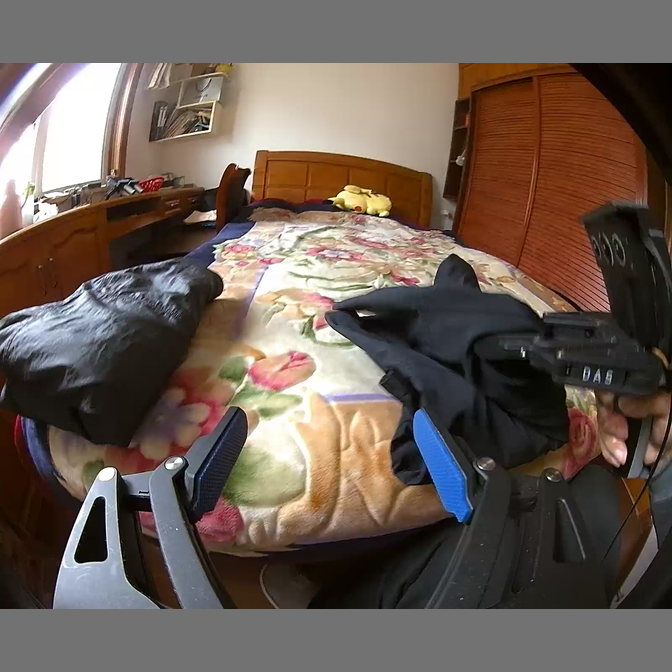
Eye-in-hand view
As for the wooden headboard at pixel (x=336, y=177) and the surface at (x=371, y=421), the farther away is the wooden headboard at pixel (x=336, y=177).
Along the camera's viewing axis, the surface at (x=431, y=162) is 5 ft out.
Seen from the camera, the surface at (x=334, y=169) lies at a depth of 5 ft.
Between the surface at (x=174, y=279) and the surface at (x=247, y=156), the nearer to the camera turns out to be the surface at (x=174, y=279).
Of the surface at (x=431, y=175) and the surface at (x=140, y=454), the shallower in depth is the surface at (x=140, y=454).
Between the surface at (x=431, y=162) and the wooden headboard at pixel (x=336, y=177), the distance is 3 ft.
